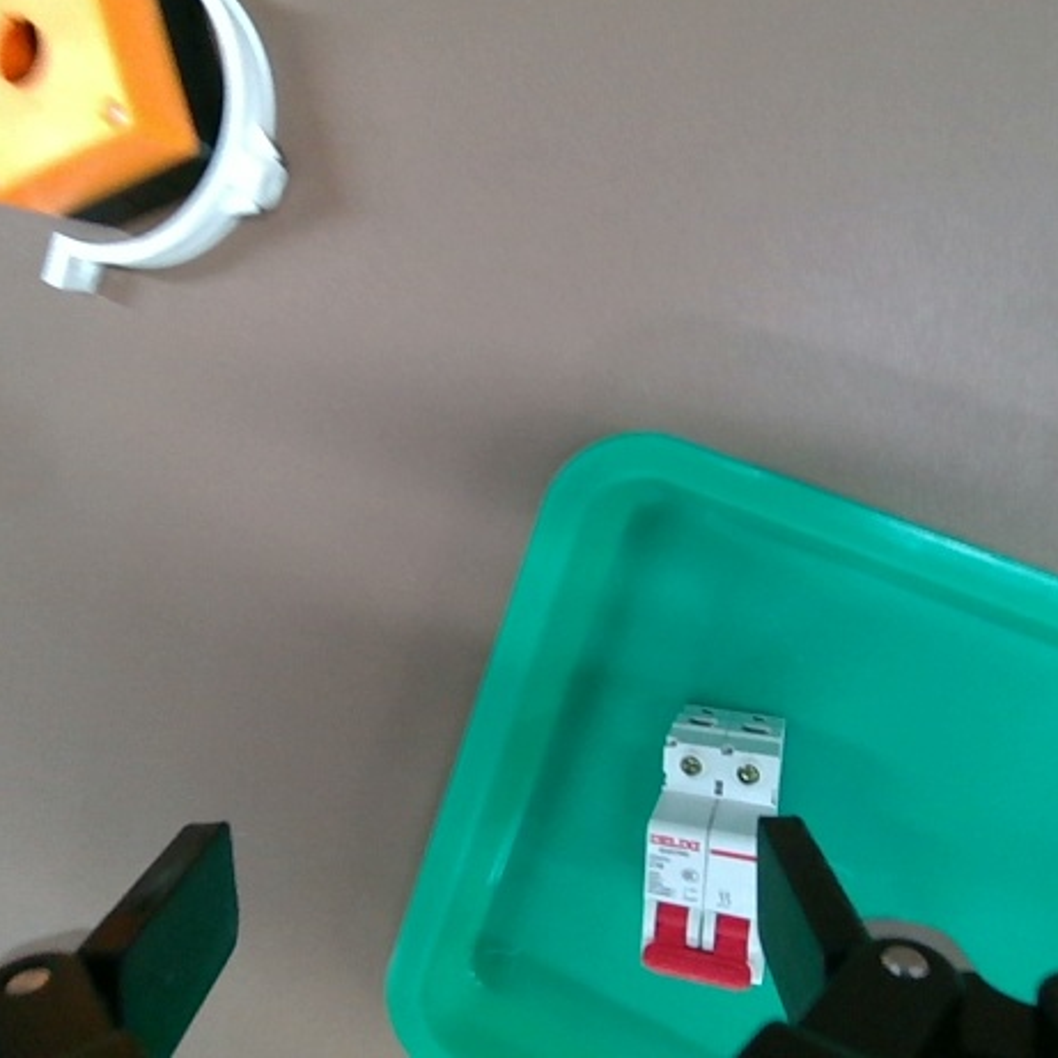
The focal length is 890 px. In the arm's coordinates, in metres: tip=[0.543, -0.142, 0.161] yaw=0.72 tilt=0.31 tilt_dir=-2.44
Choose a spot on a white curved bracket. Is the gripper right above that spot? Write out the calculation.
White curved bracket: pixel (244, 180)
Going straight down, the gripper lands at: (661, 626)
Error right in the picture ~ -0.155 m
Error up in the picture ~ 0.166 m
Picture right, in the arm's axes = (cos(yaw), sin(yaw)) = (cos(0.72), sin(0.72)) = (0.752, 0.659)
Picture up, in the arm's axes = (-sin(yaw), cos(yaw)) = (-0.659, 0.752)
Move = error right * picture right + error up * picture up = -0.155 * (0.752, 0.659) + 0.166 * (-0.659, 0.752) = (-0.226, 0.023) m
New position = tip + move = (0.543, -0.142) + (-0.226, 0.023) = (0.317, -0.119) m
Length of the move = sqrt((-0.226)**2 + 0.023**2) = 0.227 m
Lined up (within 0.02 m)? 0.227 >= 0.02, so no
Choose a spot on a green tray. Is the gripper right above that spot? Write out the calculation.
Green tray: pixel (1036, 765)
Going straight down, the gripper lands at: (661, 626)
Error right in the picture ~ 0.125 m
Error up in the picture ~ -0.039 m
Picture right, in the arm's axes = (cos(yaw), sin(yaw)) = (cos(0.72), sin(0.72)) = (0.752, 0.659)
Picture up, in the arm's axes = (-sin(yaw), cos(yaw)) = (-0.659, 0.752)
Move = error right * picture right + error up * picture up = 0.125 * (0.752, 0.659) + (-0.039) * (-0.659, 0.752) = (0.120, 0.053) m
New position = tip + move = (0.543, -0.142) + (0.120, 0.053) = (0.663, -0.089) m
Length of the move = sqrt(0.120**2 + 0.053**2) = 0.131 m
Lined up (within 0.02 m)? 0.131 >= 0.02, so no
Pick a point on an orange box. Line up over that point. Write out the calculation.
Orange box: pixel (51, 53)
Going straight down, the gripper lands at: (661, 626)
Error right in the picture ~ -0.190 m
Error up in the picture ~ 0.197 m
Picture right, in the arm's axes = (cos(yaw), sin(yaw)) = (cos(0.72), sin(0.72)) = (0.752, 0.659)
Picture up, in the arm's axes = (-sin(yaw), cos(yaw)) = (-0.659, 0.752)
Move = error right * picture right + error up * picture up = -0.190 * (0.752, 0.659) + 0.197 * (-0.659, 0.752) = (-0.273, 0.023) m
New position = tip + move = (0.543, -0.142) + (-0.273, 0.023) = (0.270, -0.119) m
Length of the move = sqrt((-0.273)**2 + 0.023**2) = 0.274 m
Lined up to begin with (within 0.02 m)? 0.274 >= 0.02, so no
